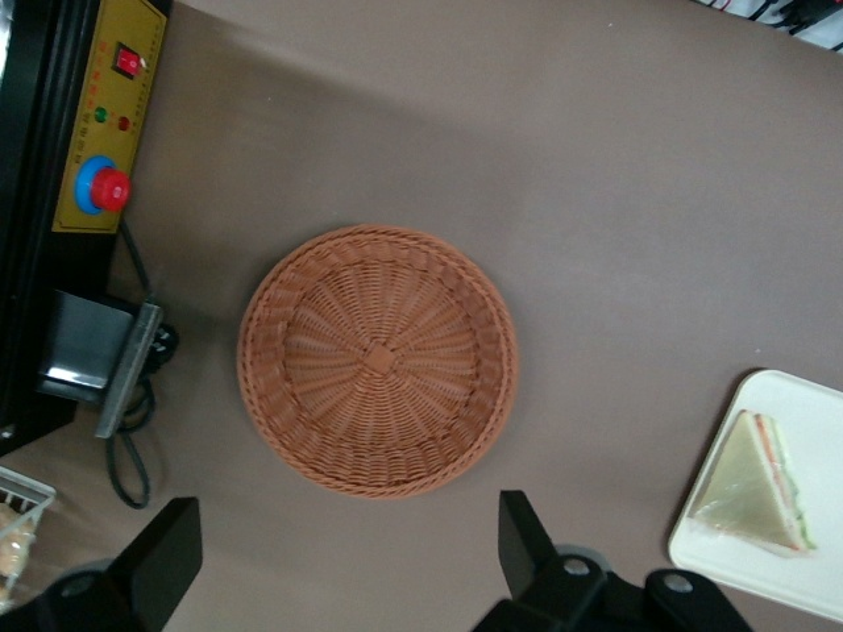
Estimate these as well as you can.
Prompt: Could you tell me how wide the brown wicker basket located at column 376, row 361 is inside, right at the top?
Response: 272 mm

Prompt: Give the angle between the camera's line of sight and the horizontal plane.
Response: 81°

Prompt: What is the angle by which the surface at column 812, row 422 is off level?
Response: 0°

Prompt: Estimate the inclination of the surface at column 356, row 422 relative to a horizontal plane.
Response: 2°

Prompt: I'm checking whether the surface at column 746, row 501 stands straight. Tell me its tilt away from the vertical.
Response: 3°

